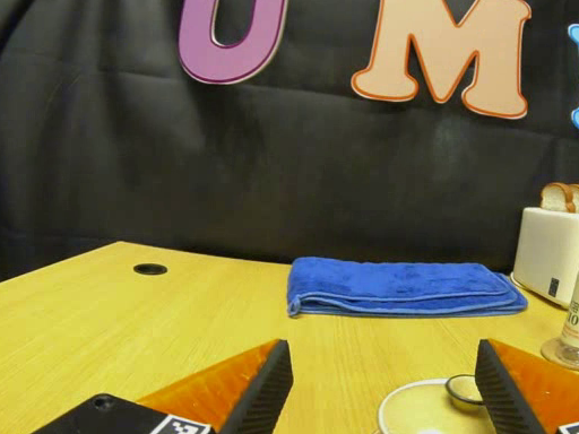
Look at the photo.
Along the camera's viewing axis, the surface at 149,348 is 0.299 m out.
The camera is separated from the surface at 529,276 by 0.507 m.
From the viewpoint of this photo, the surface at 228,367 is 0.127 m away.
From the viewpoint of this photo, the surface at 252,89 is 0.586 m away.
The scene depth at the surface at 210,170 is 0.628 m.
Relative to the camera, the surface at 162,262 sits at a depth of 0.584 m.
From the viewpoint of this photo, the surface at 115,387 is 0.227 m away.
